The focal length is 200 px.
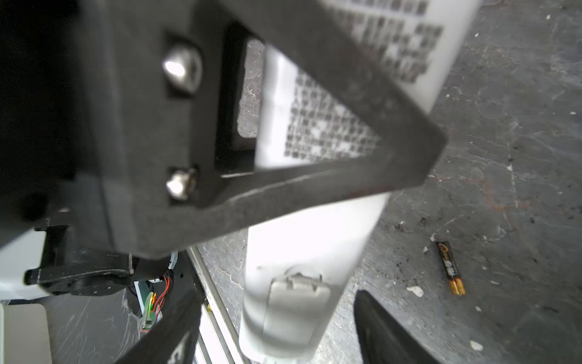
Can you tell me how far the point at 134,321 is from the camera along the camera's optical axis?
32.5cm

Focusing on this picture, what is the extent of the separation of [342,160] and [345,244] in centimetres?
3.4

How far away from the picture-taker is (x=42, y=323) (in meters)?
0.403

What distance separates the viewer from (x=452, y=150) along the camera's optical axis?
0.218 m

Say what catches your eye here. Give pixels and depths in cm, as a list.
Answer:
- battery cover (296, 305): 8.9 cm

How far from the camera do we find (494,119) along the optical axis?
0.211 meters

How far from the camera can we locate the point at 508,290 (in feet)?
0.570

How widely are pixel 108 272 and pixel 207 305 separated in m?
0.201

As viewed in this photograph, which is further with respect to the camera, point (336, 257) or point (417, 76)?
point (336, 257)

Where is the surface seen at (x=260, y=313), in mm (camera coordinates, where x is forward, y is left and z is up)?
(96, 8, -58)

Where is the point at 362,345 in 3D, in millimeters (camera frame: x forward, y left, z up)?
(84, -35, -63)

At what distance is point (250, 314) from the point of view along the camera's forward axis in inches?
3.90

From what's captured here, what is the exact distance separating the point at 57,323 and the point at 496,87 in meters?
0.782

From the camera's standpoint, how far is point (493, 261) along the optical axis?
18.2 cm

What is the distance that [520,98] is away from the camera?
8.15 inches

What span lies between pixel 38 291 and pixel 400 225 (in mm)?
368

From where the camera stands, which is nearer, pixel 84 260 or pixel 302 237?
pixel 302 237

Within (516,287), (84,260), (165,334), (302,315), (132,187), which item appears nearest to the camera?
(132,187)
